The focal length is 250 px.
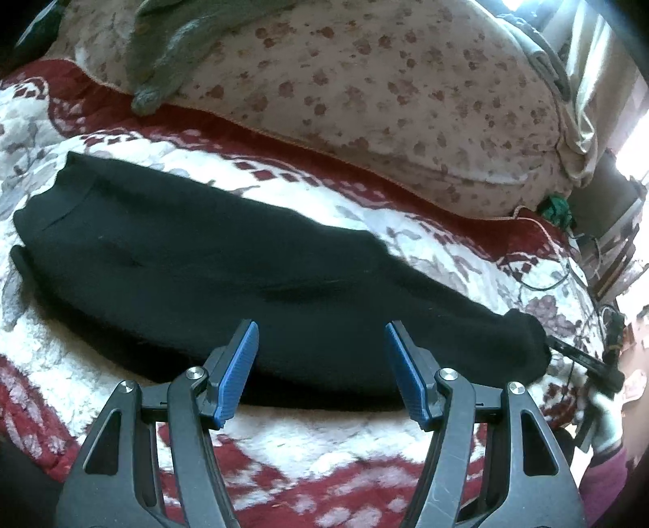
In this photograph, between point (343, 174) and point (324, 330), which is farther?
point (343, 174)

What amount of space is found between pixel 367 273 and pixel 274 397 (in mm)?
111

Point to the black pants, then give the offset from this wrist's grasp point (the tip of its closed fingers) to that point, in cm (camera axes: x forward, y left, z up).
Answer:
(243, 284), offset (1.8, 4.7, 2.3)

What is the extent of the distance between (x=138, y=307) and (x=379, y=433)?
17.7cm

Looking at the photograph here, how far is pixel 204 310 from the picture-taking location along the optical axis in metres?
0.126

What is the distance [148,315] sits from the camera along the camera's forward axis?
0.104 meters

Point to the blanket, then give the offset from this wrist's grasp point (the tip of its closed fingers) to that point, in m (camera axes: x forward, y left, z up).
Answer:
(284, 443), offset (-0.006, 0.022, -0.074)

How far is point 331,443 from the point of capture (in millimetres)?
135

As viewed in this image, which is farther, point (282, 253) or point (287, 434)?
point (282, 253)

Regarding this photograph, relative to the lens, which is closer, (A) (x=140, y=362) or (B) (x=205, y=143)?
(A) (x=140, y=362)

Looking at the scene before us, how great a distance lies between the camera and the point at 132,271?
114 millimetres

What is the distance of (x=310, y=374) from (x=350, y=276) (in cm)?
7.8

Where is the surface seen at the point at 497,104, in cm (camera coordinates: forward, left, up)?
(38.6, -41.7, 38.2)

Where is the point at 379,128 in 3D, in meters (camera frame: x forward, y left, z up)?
(0.380, -0.100, 0.239)

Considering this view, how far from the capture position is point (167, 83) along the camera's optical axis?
25.5 cm

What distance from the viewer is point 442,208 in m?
0.477

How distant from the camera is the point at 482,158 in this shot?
1.447 feet

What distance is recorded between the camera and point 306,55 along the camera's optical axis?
308 mm

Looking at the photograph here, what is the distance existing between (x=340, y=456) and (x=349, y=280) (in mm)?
127
